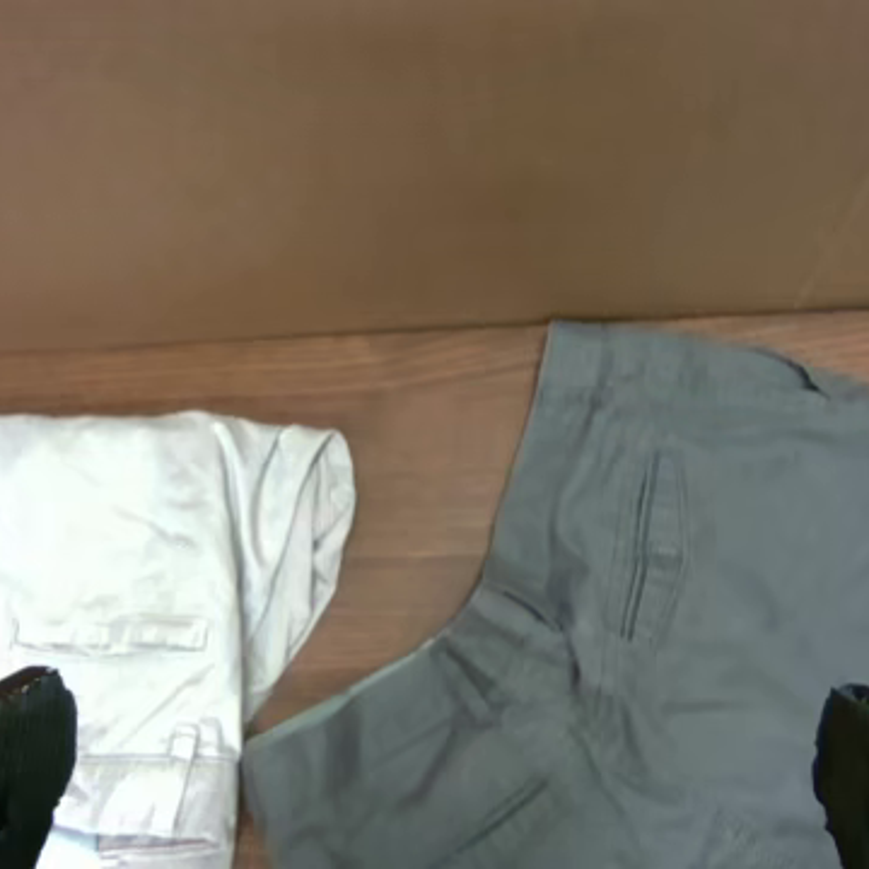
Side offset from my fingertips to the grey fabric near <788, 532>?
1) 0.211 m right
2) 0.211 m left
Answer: 1
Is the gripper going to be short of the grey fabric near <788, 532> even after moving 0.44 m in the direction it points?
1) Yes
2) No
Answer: 2
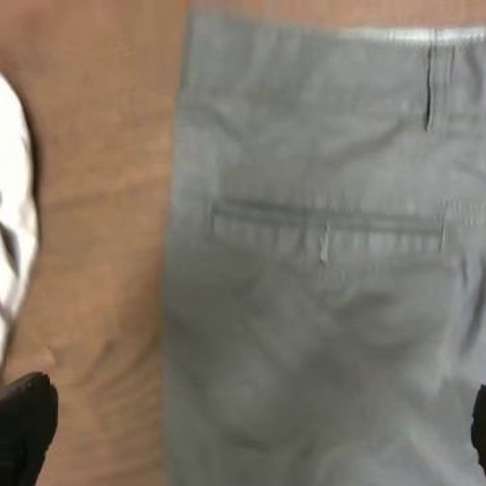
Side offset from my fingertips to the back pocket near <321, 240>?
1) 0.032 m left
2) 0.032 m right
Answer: 2
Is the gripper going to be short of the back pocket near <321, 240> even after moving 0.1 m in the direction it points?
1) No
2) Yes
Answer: 2
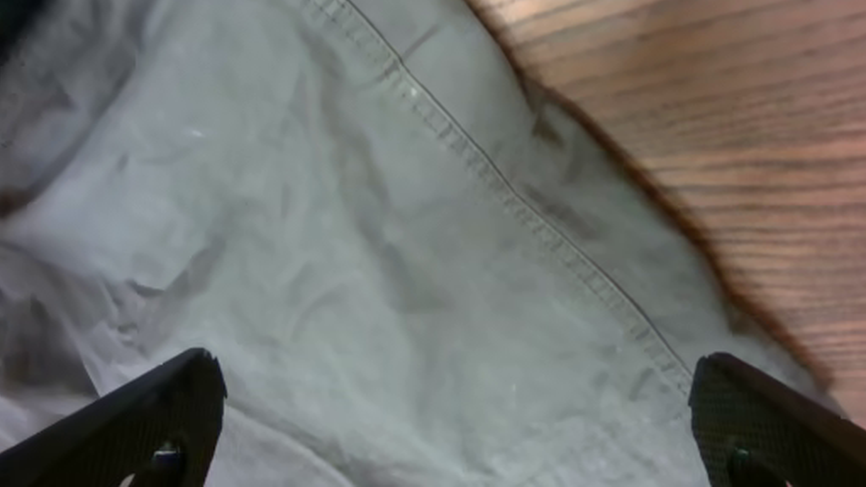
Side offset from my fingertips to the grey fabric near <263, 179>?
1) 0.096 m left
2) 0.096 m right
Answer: 1
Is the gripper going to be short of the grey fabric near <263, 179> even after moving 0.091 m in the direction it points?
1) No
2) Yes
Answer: 2
